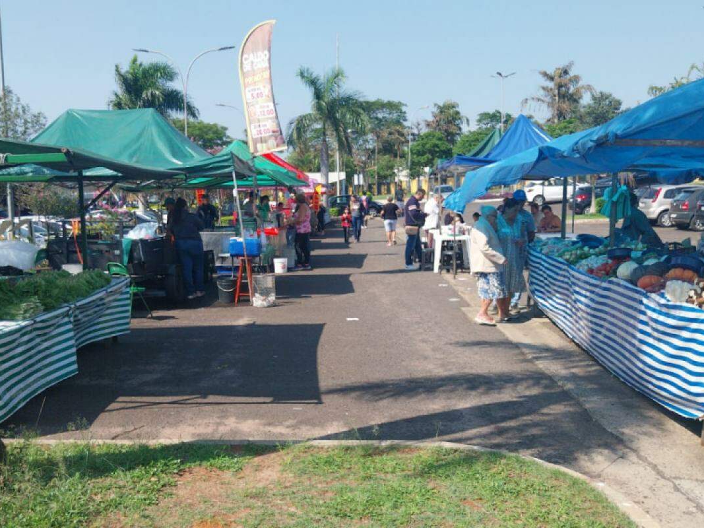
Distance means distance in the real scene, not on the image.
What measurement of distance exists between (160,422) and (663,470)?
4062 mm

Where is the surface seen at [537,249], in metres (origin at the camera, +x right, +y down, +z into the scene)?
(3.03, -0.23, 11.29)

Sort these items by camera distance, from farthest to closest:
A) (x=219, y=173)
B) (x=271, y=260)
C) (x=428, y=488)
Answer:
(x=271, y=260) > (x=219, y=173) > (x=428, y=488)

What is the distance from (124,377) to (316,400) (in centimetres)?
229

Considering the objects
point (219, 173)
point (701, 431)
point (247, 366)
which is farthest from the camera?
point (219, 173)

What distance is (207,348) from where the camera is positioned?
29.1 feet

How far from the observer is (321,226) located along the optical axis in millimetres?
32032

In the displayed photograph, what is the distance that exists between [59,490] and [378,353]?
4779 millimetres

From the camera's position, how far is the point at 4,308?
635 centimetres

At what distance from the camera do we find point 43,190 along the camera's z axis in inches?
978

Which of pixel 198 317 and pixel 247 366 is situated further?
pixel 198 317

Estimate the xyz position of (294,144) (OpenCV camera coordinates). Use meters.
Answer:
(-3.39, -7.04, 40.91)

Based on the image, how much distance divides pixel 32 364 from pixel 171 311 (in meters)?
5.50

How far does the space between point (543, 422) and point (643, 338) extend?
1.20m

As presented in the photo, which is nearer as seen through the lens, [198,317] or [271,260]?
[198,317]

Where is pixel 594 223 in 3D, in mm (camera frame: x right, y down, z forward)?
(11051, -1852, 31573)

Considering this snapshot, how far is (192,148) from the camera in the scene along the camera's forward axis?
589 inches

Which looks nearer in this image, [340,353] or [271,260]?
[340,353]

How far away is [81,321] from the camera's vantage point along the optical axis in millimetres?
7619

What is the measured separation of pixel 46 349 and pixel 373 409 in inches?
125

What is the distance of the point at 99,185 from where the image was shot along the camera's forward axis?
14807 millimetres

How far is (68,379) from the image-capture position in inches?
291

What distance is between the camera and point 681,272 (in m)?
6.83
